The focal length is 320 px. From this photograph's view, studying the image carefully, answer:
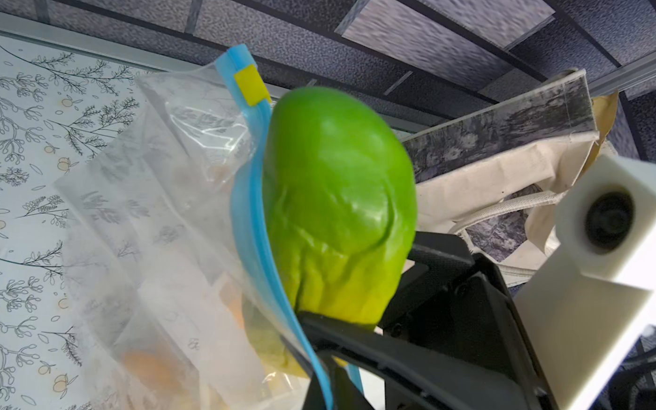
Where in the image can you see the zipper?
(248,197)

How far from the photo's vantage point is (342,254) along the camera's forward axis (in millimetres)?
99

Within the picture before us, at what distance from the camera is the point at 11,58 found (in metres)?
0.329

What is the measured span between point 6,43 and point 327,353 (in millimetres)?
456

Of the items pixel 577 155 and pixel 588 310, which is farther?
pixel 577 155

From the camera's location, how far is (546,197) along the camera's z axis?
1.345 feet

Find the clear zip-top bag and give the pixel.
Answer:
(161, 242)

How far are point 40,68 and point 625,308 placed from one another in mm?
503

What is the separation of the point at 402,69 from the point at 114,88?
17.20 inches

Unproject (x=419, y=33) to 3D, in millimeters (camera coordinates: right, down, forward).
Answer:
(139, -244, 482)

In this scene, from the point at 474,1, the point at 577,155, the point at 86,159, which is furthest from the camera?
the point at 474,1

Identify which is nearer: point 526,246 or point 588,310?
point 588,310

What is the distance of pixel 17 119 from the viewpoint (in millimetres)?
319

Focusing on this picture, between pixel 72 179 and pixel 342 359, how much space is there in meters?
0.349

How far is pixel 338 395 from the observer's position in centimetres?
8.0

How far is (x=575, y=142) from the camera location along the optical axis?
1.277ft

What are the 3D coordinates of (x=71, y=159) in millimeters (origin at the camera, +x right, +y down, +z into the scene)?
(-277, -46, 336)

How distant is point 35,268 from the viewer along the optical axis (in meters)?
0.299

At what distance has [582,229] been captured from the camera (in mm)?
114
